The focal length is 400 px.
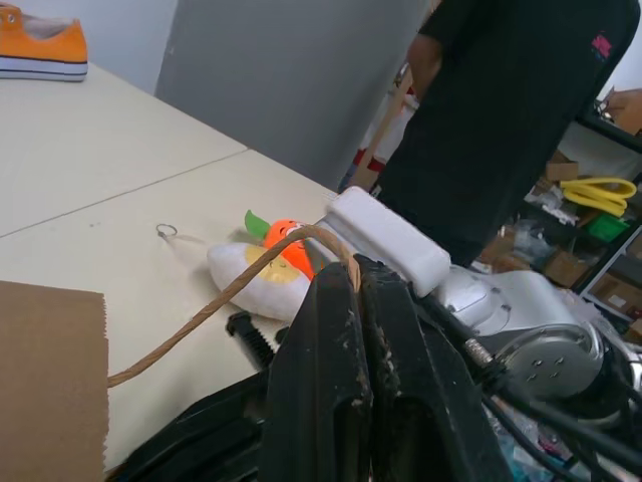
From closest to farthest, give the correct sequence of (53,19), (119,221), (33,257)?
(33,257)
(119,221)
(53,19)

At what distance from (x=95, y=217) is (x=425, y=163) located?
72.3 centimetres

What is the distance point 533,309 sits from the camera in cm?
20.8

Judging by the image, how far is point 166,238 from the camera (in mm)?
353

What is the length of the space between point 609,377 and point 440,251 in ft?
0.437

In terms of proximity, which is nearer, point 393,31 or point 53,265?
point 53,265

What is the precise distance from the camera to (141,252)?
324mm

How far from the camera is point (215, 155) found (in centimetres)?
57.7

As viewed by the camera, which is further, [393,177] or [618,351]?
[393,177]

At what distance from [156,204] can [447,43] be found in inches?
28.52

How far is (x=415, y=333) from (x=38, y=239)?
31.3 cm

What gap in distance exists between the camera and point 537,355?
20.4 centimetres

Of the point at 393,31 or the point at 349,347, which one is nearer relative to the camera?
the point at 349,347

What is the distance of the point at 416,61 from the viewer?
86.9 cm

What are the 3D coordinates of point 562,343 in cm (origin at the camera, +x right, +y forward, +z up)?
(12.5, 20.3, -5.2)

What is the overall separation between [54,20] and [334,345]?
2.283 feet

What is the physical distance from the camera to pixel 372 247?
147 mm

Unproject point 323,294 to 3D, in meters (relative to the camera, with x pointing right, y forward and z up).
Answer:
(0.001, 0.074, -0.010)

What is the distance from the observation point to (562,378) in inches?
8.41

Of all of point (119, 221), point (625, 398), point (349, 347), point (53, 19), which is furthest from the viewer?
point (53, 19)

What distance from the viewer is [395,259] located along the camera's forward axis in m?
0.151

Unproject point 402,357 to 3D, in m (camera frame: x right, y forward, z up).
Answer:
(0.013, 0.060, -0.018)
